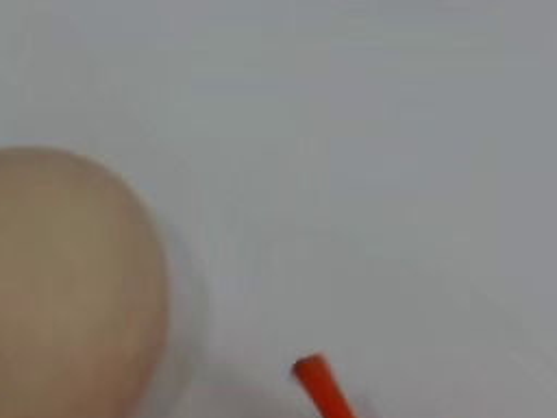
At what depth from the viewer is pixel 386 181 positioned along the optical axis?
0.962 feet

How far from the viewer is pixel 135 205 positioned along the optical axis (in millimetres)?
248

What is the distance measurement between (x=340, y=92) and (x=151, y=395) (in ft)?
0.287

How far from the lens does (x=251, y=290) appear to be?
276 millimetres

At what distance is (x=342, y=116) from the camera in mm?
302

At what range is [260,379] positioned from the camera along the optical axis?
0.265 m

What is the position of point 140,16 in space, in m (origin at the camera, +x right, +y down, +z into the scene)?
(-0.033, -0.047, 0.315)

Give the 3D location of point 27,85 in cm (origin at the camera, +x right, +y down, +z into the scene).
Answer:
(-5.8, -2.8, 30.1)

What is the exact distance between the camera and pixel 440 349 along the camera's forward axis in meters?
0.271

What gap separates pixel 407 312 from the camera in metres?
0.275

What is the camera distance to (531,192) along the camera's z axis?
0.966 feet

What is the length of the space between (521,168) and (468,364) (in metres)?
0.051

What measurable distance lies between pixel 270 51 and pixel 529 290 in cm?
8.3

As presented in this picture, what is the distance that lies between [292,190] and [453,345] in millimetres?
48

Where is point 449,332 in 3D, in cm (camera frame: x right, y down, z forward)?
(3.5, 2.5, 27.4)

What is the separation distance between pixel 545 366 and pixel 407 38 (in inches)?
3.47

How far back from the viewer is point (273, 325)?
0.272m

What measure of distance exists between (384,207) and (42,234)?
89 mm
